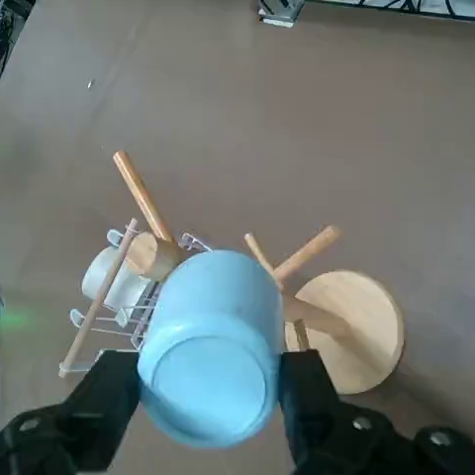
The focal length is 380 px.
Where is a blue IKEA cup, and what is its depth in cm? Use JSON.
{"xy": [214, 336], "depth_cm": 11.9}
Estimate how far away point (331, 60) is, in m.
0.59
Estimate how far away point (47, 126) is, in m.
1.13
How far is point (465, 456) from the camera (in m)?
0.08
